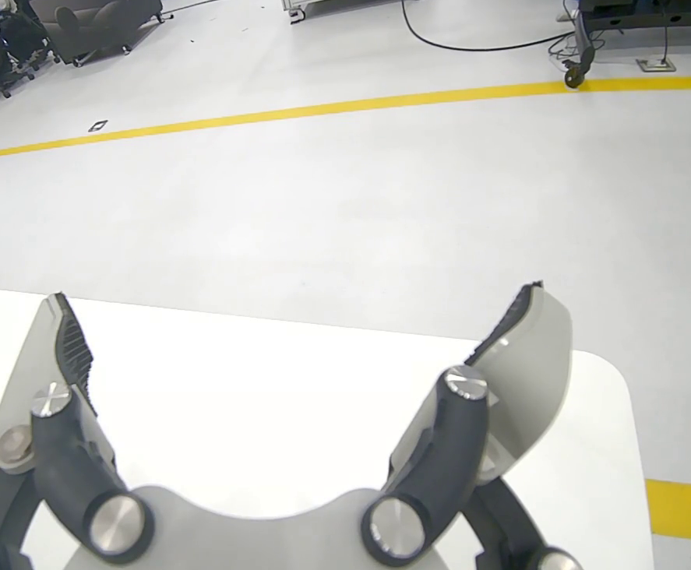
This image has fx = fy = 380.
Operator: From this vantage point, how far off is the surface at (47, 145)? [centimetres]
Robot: Its depth is about 202.5 cm.
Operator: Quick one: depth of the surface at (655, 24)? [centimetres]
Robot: Around 153.2 cm.
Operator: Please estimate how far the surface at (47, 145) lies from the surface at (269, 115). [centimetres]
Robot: approx 156.1 cm
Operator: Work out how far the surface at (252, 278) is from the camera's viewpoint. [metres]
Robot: Close to 1.210 m.
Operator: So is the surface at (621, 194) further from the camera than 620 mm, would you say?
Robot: yes
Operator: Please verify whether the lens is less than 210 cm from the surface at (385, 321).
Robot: yes
